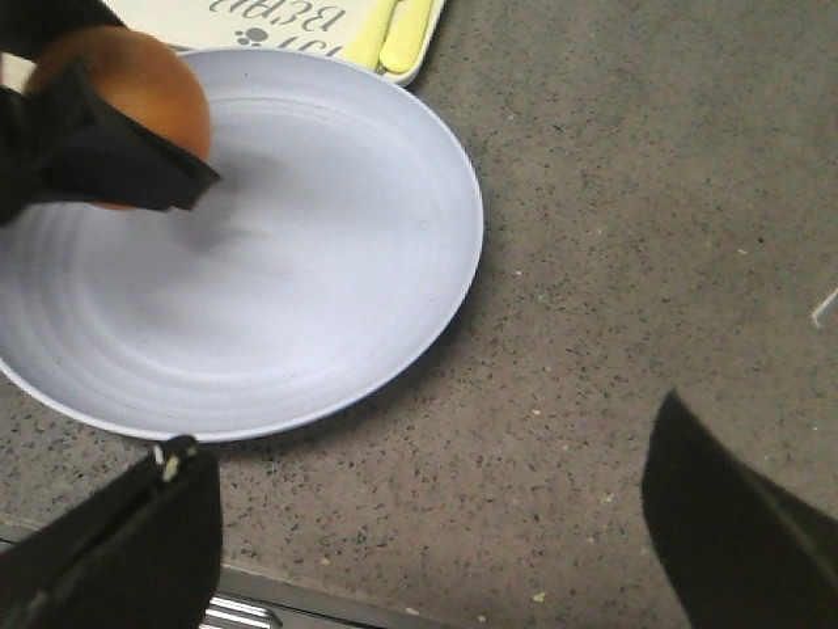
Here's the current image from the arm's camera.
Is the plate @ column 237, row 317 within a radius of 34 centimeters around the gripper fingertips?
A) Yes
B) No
A) Yes
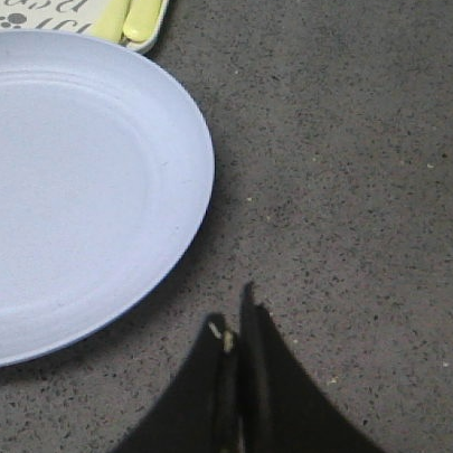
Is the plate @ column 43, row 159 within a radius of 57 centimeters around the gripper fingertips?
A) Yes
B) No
A) Yes
